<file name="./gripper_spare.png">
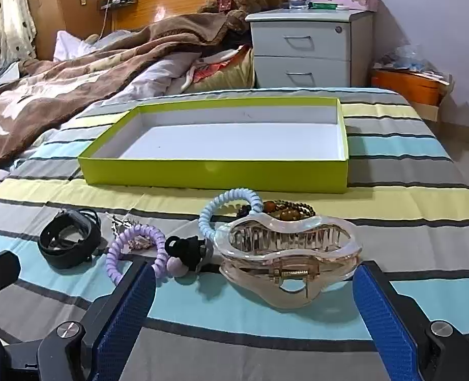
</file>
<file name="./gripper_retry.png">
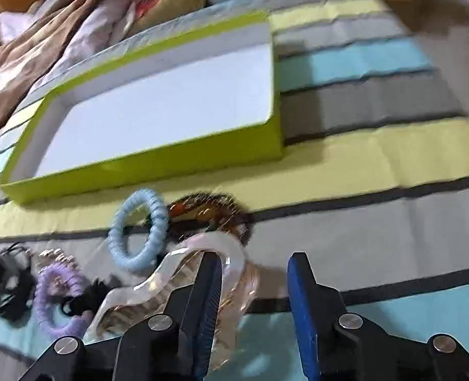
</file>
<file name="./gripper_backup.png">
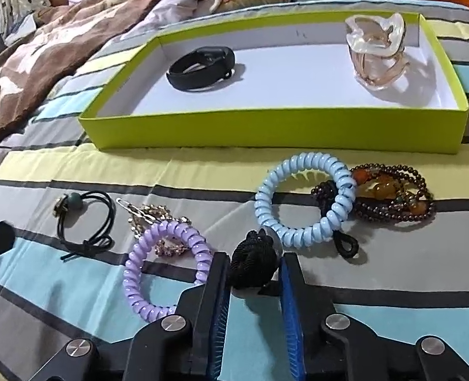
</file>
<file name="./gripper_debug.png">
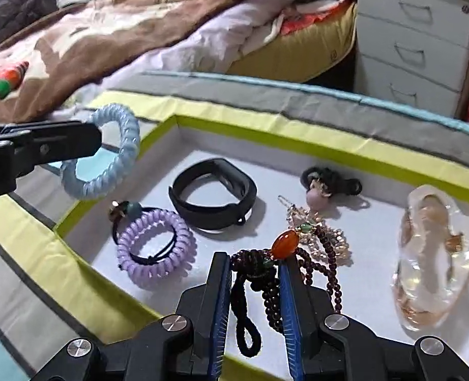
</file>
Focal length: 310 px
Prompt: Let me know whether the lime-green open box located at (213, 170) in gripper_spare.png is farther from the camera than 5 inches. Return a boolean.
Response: true

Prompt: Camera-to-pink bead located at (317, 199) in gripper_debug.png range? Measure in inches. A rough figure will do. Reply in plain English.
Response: The estimated depth of the pink bead located at (317, 199) in gripper_debug.png from the camera is 8 inches.

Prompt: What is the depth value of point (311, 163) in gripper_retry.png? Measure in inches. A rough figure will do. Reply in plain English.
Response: Seen from the camera, point (311, 163) in gripper_retry.png lies at a depth of 7 inches.

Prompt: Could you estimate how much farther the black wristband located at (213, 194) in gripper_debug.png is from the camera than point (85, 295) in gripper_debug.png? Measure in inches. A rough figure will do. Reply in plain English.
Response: The difference in camera distance, the black wristband located at (213, 194) in gripper_debug.png minus point (85, 295) in gripper_debug.png, is 2 inches.

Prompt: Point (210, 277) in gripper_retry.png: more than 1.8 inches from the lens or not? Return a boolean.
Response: true

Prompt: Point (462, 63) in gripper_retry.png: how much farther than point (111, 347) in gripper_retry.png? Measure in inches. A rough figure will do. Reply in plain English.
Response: Seen from the camera, point (462, 63) in gripper_retry.png lies further off than point (111, 347) in gripper_retry.png by about 29 inches.

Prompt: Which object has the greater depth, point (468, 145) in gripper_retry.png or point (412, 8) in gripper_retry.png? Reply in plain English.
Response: Of point (468, 145) in gripper_retry.png and point (412, 8) in gripper_retry.png, the one sitting further away is point (412, 8) in gripper_retry.png.

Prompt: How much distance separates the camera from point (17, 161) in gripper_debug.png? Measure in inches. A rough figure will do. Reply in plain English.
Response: Point (17, 161) in gripper_debug.png lies at roughly 4 inches from the camera.

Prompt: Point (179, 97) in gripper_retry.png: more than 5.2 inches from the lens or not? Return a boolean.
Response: true

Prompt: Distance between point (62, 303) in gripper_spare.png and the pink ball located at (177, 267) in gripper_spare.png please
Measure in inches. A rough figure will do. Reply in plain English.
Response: Point (62, 303) in gripper_spare.png and the pink ball located at (177, 267) in gripper_spare.png are 4 inches apart.

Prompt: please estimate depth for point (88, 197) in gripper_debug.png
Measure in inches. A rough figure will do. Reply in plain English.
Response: Seen from the camera, point (88, 197) in gripper_debug.png lies at a depth of 5 inches.

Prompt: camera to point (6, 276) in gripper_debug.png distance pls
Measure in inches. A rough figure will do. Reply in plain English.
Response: Seen from the camera, point (6, 276) in gripper_debug.png lies at a depth of 8 inches.

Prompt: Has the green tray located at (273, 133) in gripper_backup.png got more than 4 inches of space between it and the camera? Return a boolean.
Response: true

